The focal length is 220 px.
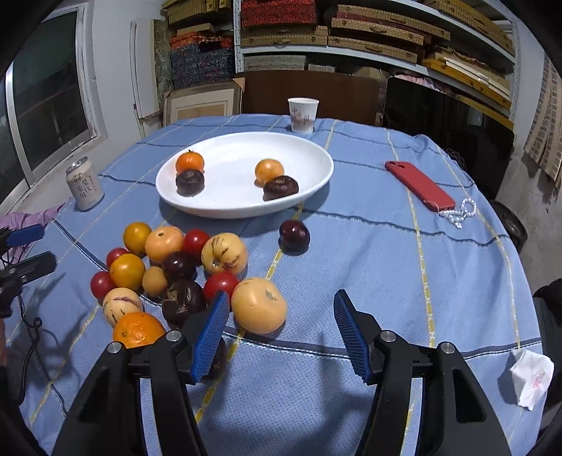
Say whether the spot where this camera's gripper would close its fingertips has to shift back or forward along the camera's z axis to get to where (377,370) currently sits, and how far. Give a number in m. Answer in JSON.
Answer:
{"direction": "back", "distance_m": 0.069}

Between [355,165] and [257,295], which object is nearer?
[257,295]

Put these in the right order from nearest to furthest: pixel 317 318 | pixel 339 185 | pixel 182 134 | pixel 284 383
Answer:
pixel 284 383
pixel 317 318
pixel 339 185
pixel 182 134

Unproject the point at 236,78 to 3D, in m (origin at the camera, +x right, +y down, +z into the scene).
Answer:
(-0.288, -1.012, 1.061)

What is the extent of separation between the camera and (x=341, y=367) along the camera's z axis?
0.441 feet

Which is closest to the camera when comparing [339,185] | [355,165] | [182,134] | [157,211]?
[157,211]

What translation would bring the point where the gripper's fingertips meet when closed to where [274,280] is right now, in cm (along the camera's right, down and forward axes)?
(-0.8, 0.1, 6.3)

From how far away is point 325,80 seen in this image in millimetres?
984

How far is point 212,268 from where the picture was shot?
0.578 feet

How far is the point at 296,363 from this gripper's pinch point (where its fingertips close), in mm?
55

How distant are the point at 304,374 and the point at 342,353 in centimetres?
3.3

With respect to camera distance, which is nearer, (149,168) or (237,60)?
(149,168)

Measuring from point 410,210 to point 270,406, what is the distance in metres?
0.288

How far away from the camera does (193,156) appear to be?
0.286 metres

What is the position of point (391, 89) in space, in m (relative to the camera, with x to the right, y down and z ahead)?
(0.583, -0.803, 0.847)

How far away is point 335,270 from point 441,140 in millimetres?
1275

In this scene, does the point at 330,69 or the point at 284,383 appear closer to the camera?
the point at 284,383

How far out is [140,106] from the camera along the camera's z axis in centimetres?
105.9

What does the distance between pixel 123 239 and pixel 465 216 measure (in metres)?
0.477

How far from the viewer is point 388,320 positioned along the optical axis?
159 millimetres

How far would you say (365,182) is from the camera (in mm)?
314

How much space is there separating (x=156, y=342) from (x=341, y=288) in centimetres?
15.5

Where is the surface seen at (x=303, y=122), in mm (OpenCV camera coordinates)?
(48, -270, 448)

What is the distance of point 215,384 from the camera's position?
125 millimetres

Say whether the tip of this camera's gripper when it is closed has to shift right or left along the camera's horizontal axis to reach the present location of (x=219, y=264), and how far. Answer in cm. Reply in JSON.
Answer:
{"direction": "left", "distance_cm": 5.4}

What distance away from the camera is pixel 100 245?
22.0 centimetres

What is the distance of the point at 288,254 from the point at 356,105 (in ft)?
3.978
